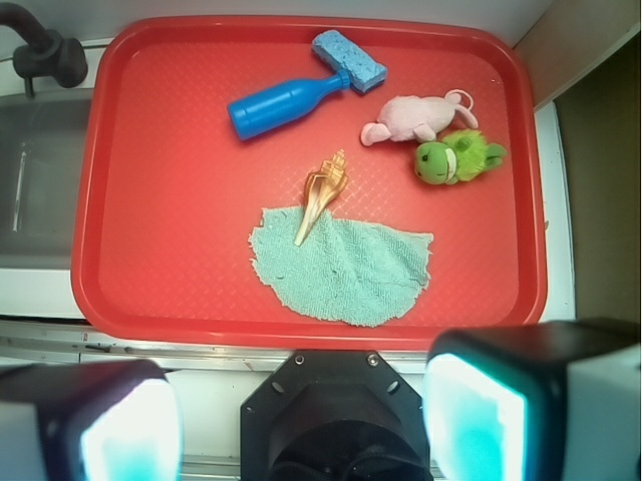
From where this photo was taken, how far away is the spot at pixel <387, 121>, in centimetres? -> 27cm.
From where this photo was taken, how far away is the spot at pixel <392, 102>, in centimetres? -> 27cm.
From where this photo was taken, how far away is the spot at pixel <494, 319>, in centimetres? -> 28cm.
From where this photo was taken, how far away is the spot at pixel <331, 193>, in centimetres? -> 27cm.
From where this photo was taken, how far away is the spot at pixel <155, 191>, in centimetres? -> 28cm.
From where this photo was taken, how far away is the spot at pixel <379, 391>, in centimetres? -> 26cm.
